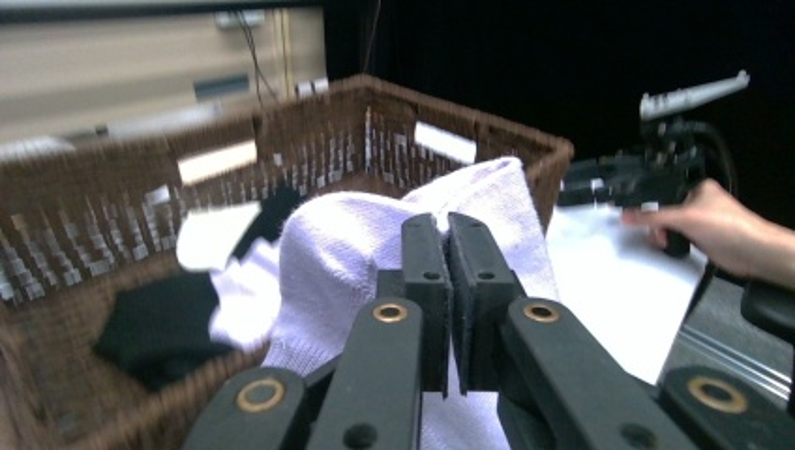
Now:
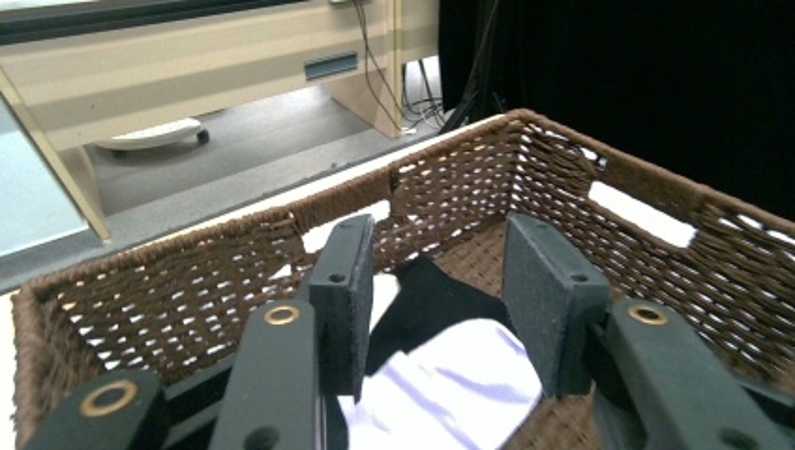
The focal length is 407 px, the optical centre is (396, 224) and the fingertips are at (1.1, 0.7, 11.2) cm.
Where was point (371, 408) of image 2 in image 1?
[238, 280]
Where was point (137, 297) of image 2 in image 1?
[23, 205]
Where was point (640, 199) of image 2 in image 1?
[443, 130]
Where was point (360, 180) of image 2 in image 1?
[226, 119]
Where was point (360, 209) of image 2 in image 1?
[229, 143]
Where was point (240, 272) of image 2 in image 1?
[122, 193]
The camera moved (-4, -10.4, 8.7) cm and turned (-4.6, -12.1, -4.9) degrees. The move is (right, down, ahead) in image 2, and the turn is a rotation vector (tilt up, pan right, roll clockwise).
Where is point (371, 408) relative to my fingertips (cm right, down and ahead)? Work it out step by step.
Same point in image 1: (238, 280)
Lens distortion: small
Without the rotation = (238, 280) rotated by (4.6, 12.1, 4.9) degrees = (329, 235)
Shift in y = 235 - 408 = -173 px
Pixels from centre = 235 - 224 = 11 px
Depth = (focal length · move down - pixels from centre · move ahead) / shift = (407 · (-10.4) - 11 · 8.7) / (-173) = (-4232.8 - 95.7) / (-173) = -4328.5 / (-173) = 25.0 cm
Right of the camera = (x - centre x) · depth / focal length = (371 - 396) · 25.0 / 407 = -1.5 cm
Down from the camera = (y - centre y) · depth / focal length = (408 - 224) · 25.0 / 407 = 11.3 cm
Offset = (right, down, depth) - fingertips = (-1.5, 11.3, 25.0) - (1.1, 0.7, 11.2) = (-2.6, 10.6, 13.8) cm
Between the fingers? no
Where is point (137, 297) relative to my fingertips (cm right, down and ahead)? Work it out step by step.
Same point in image 1: (23, 205)
Lens distortion: small
Without the rotation = (23, 205) rotated by (4.6, 12.1, 4.9) degrees = (158, 153)
Shift in y = 153 - 297 = -144 px
Pixels from centre = 153 - 224 = -71 px
Depth = (focal length · move down - pixels from centre · move ahead) / shift = (407 · (-10.4) - (-71) · 8.7) / (-144) = (-4232.8 - (-617.7)) / (-144) = -3615.1 / (-144) = 25.1 cm
Right of the camera ≈ -16.1 cm
Down from the camera ≈ 4.6 cm
Offset = (right, down, depth) - fingertips = (-16.1, 4.6, 25.1) - (1.1, 0.7, 11.2) = (-17.2, 3.9, 13.9) cm
Between the fingers? no
